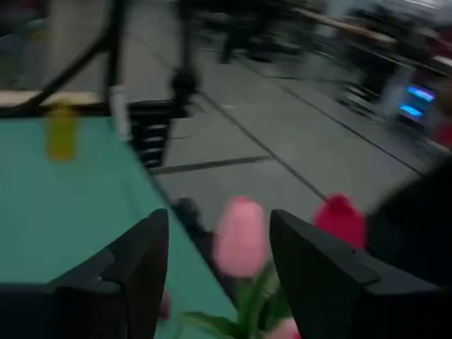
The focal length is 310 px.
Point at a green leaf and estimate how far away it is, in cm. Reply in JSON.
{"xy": [250, 307], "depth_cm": 18.4}
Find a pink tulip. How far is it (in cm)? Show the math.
Location: (240, 245)
Endpoints: (240, 197), (240, 277)
Size in pixels = 277 - 197 = 80 px
True size ≈ 4.4 cm
Depth = focal length · true size / size in pixels = 310 · 4.4 / 80 = 17.1 cm
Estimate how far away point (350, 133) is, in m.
3.624
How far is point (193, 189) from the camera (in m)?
2.058
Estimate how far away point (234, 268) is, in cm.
16.6
